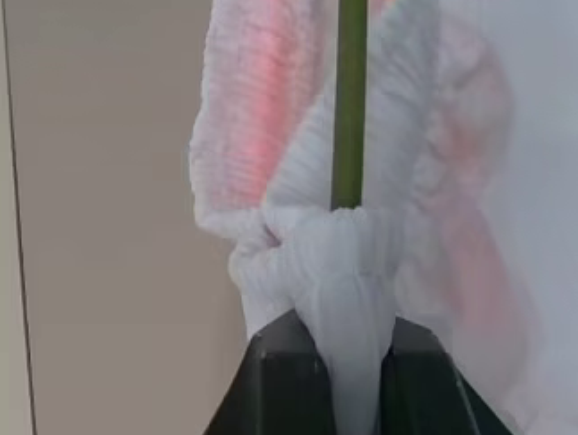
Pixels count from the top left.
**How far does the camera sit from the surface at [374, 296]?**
3.0 in.

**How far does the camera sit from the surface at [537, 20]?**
10.2 in.

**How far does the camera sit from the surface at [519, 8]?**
10.4 in.

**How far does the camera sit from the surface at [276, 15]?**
5.3 in.

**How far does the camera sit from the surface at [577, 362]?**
8.3 in.

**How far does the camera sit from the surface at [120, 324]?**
10.5 in.

